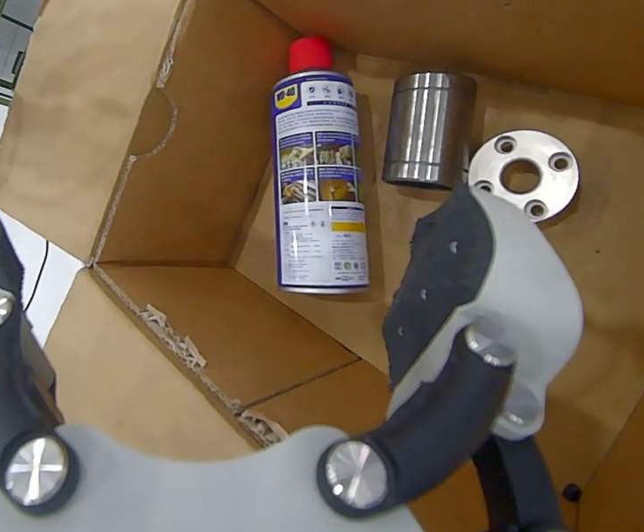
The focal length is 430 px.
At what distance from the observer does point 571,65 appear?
24.2 cm

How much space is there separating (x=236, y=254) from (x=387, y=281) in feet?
0.484

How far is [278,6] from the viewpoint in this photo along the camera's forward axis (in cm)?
27.3

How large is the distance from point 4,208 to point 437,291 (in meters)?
0.335

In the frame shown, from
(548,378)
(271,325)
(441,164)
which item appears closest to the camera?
(548,378)

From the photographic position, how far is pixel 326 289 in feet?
0.979

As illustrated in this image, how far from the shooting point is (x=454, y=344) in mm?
85

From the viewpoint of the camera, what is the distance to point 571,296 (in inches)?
3.48

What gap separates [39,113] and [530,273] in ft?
1.078

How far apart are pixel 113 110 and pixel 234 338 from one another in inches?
7.08

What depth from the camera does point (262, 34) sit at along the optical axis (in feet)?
1.012

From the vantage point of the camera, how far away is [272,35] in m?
0.317

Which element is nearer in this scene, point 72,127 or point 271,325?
point 72,127

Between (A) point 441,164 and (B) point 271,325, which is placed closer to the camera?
(A) point 441,164

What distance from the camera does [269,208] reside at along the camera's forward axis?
15.48 inches

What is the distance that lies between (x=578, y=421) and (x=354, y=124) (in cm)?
22.5

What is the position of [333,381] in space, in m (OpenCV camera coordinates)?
(0.004, 0.076, 0.298)

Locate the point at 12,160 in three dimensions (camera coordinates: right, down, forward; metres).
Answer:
(-0.242, -0.076, 0.278)

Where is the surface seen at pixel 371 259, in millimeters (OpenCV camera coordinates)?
(34, -3, 348)

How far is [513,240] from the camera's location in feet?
0.297

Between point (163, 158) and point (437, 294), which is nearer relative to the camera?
point (437, 294)

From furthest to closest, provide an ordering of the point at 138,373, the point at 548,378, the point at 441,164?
the point at 441,164
the point at 138,373
the point at 548,378

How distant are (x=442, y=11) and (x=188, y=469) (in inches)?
9.28
